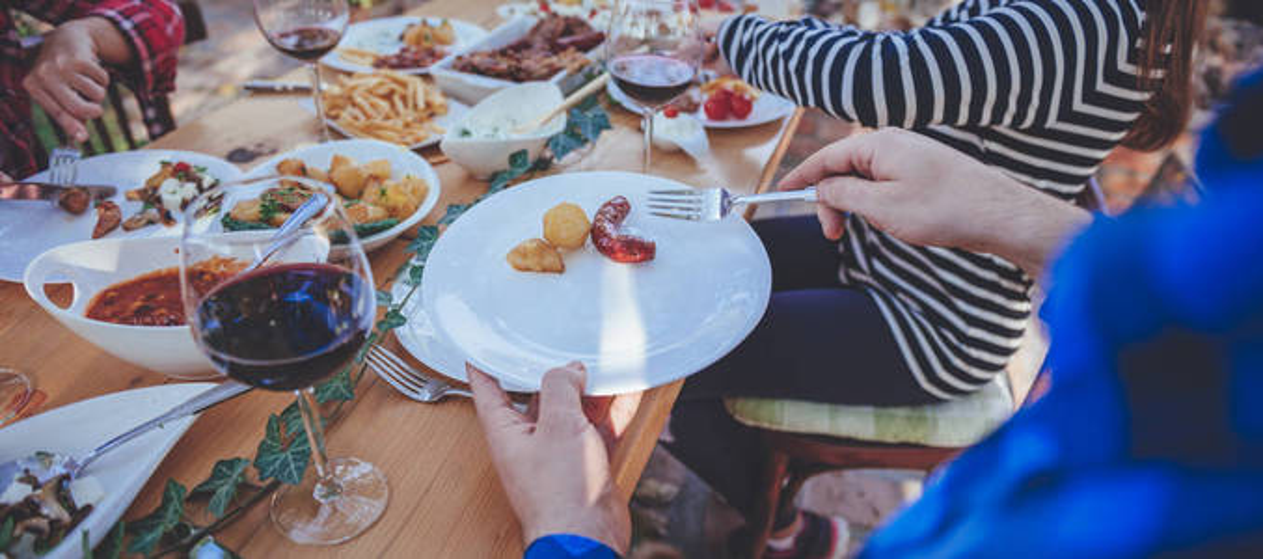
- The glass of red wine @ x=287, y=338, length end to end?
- About 208 mm.
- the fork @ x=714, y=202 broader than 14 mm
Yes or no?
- Yes.
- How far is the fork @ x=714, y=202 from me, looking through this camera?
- About 702 mm.
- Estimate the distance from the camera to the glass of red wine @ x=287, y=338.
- About 462 mm.
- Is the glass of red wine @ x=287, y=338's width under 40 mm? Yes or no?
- No.
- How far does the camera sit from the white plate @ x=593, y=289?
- About 632 mm.
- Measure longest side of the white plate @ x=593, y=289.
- About 259 mm.
